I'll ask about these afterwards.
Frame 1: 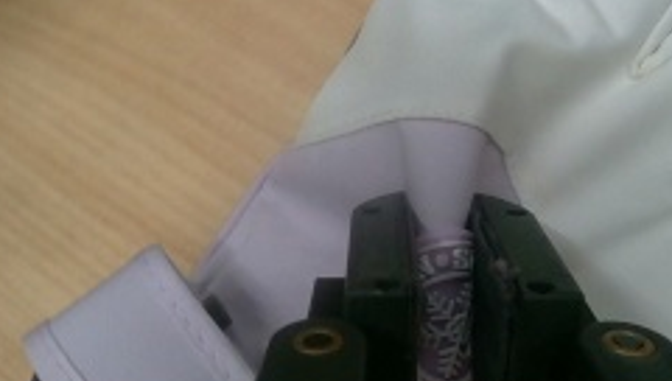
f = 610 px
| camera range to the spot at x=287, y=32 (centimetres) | 22.4 |
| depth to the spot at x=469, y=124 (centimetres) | 9.9 |
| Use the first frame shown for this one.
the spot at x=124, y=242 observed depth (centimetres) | 19.8 |
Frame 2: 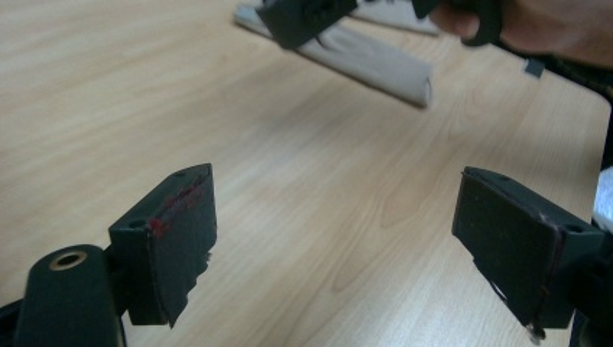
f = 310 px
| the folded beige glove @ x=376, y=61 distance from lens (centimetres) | 34.9 |
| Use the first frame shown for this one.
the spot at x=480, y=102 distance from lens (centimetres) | 10.3 |
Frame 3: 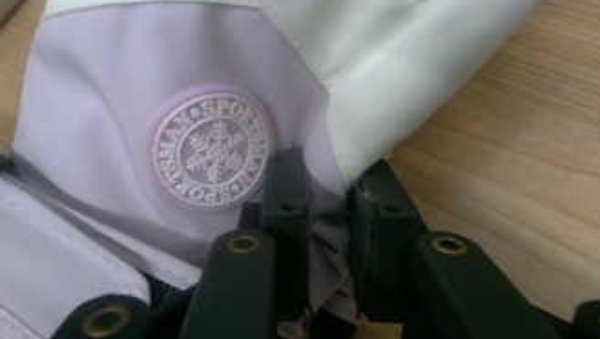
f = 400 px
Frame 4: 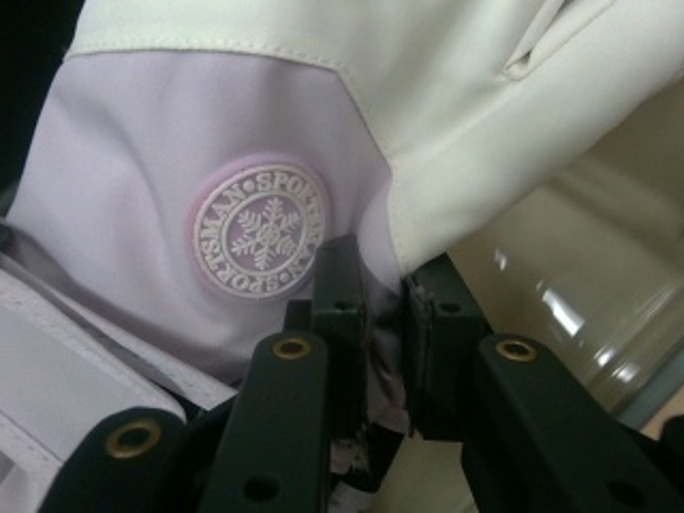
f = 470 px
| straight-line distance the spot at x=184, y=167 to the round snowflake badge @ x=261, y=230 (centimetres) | 1.7 |
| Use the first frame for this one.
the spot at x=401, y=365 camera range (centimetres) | 7.5 |
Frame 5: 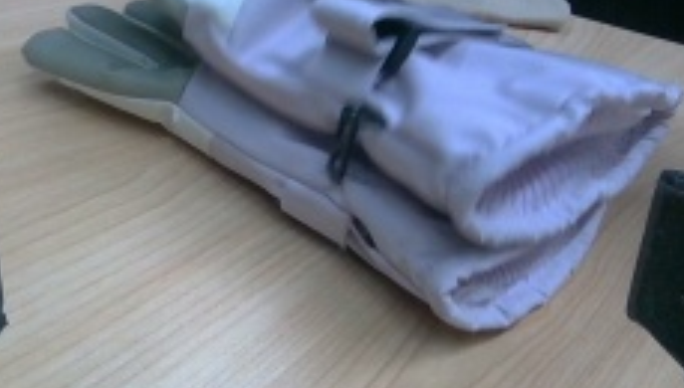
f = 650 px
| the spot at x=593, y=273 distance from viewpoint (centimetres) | 23.0 |
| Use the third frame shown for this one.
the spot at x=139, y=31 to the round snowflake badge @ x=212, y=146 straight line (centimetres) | 2.8 |
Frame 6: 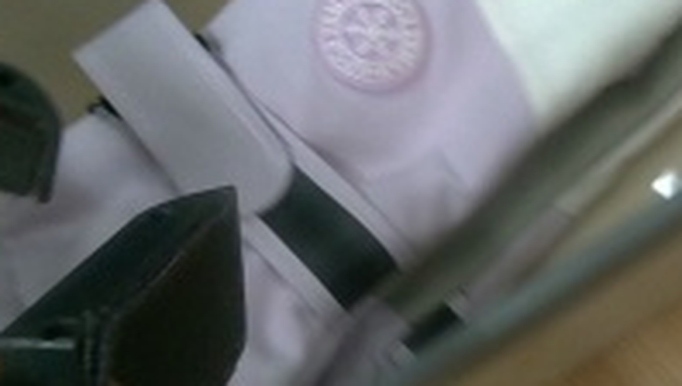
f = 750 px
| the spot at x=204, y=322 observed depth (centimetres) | 8.6 |
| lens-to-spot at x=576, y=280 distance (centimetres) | 13.2 |
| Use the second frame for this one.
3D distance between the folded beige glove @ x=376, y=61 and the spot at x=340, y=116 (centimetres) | 10.7 |
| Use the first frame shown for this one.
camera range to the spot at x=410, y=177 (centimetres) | 9.8 |
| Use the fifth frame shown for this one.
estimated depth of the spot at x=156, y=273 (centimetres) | 19.5 |
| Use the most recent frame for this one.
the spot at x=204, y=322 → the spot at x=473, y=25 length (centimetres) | 13.3 |
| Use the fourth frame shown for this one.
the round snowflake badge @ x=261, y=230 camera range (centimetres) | 8.7 |
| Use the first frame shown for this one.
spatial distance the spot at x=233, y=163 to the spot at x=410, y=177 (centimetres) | 11.6 |
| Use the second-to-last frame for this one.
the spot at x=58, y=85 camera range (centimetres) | 29.4 |
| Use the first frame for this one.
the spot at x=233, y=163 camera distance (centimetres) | 20.4 |
